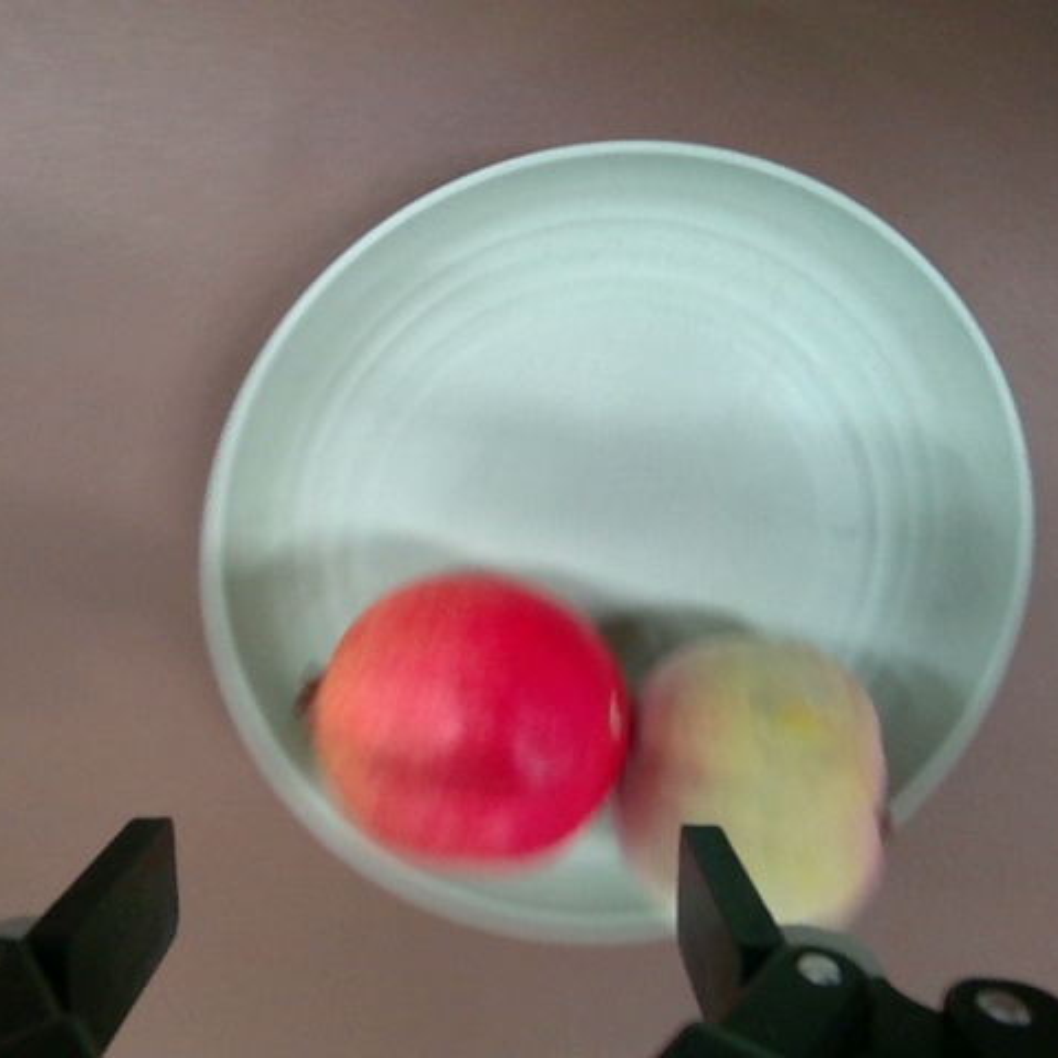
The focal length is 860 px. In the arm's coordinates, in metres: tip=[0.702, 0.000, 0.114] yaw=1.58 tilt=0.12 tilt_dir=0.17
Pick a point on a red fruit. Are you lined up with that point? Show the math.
Red fruit: pixel (468, 715)
Spot straight below the gripper: (439, 756)
Gap right in the image ≈ 0.007 m
Gap up in the image ≈ 0.009 m
Image right, in the arm's axes = (cos(yaw), sin(yaw)) = (cos(1.58), sin(1.58)) = (-0.009, 1.000)
Image up, in the arm's axes = (-sin(yaw), cos(yaw)) = (-1.000, -0.009)
Move = gap right × image right + gap up × image up = 0.007 × (-0.009, 1.000) + 0.009 × (-1.000, -0.009) = (-0.009, 0.007) m
New position = tip + move = (0.702, 0.000) + (-0.009, 0.007) = (0.693, 0.007) m
Distance to move = √((-0.009)² + 0.007²) = 0.011 m
Lined up (within 0.02 m)? 0.011 < 0.02, so yes
